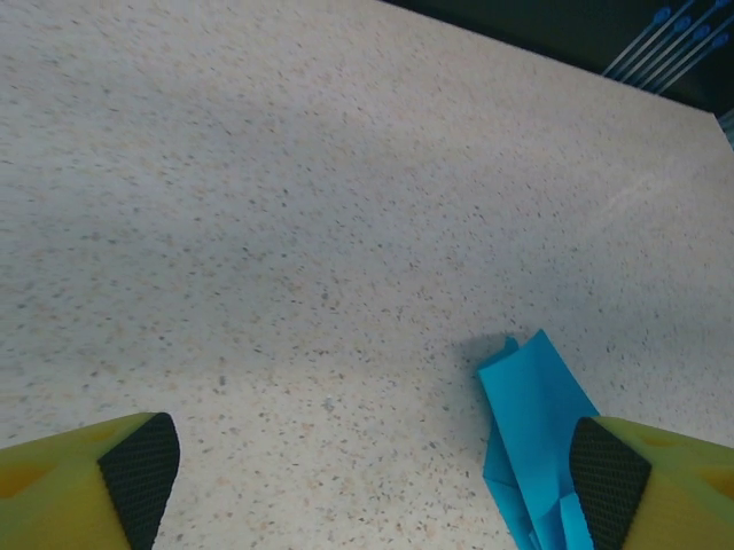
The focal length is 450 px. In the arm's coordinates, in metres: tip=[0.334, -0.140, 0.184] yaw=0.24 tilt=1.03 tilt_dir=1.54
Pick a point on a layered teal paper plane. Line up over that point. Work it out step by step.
Layered teal paper plane: pixel (539, 401)
Where the gripper would land: (242, 483)
Offset right in the picture: about 0.195 m
Offset up in the picture: about 0.056 m
Picture right, in the arm's axes = (cos(yaw), sin(yaw)) = (cos(0.24), sin(0.24)) = (0.971, 0.238)
Picture up, in the arm's axes = (-sin(yaw), cos(yaw)) = (-0.238, 0.971)
Move = offset right * picture right + offset up * picture up = 0.195 * (0.971, 0.238) + 0.056 * (-0.238, 0.971) = (0.176, 0.101) m
Goal = tip + move = (0.334, -0.140) + (0.176, 0.101) = (0.510, -0.039) m
Length of the move = sqrt(0.176^2 + 0.101^2) = 0.203 m
Lined up to begin with (within 0.02 m)? 0.203 >= 0.02, so no
